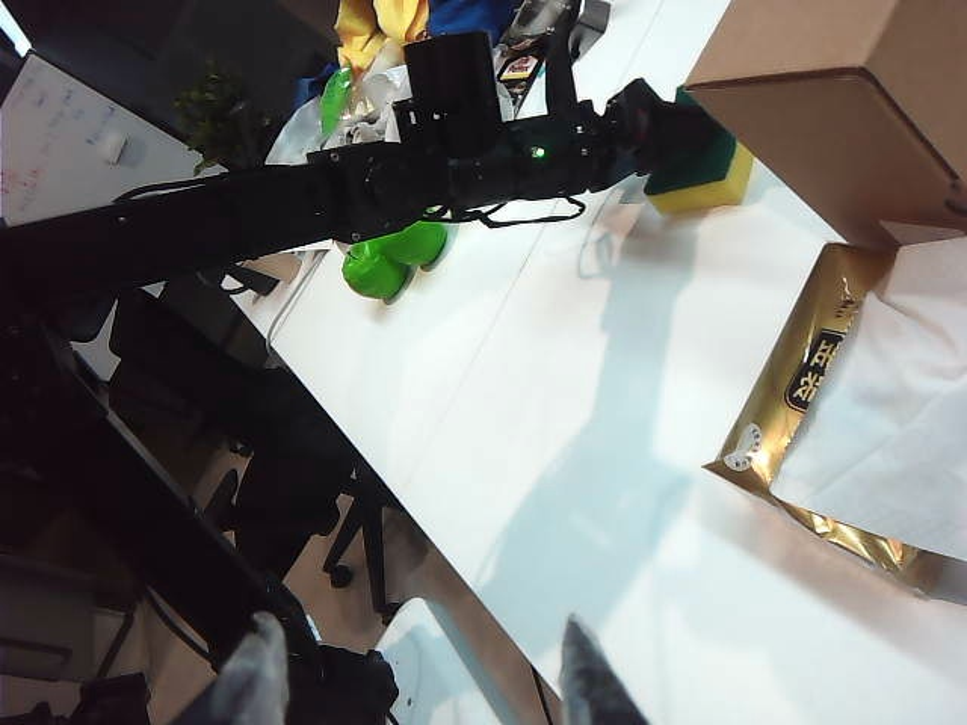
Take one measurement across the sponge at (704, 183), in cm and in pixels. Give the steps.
Actual size ≈ 4.3 cm
Opposite edges: (687, 156), (718, 204)
Apparent size = √((718 - 687)² + (204 - 156)²) = 57 px
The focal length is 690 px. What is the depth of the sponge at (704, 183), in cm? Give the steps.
Distance = focal length · actual size / apparent size = 690 · 4.3 / 57 = 52.1 cm
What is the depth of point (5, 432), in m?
0.377
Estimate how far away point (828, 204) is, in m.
0.330
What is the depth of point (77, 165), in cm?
319.0
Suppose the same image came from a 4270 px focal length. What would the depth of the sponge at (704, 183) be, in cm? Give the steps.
Distance = focal length · actual size / apparent size = 4270 · 4.3 / 57 = 322.1 cm
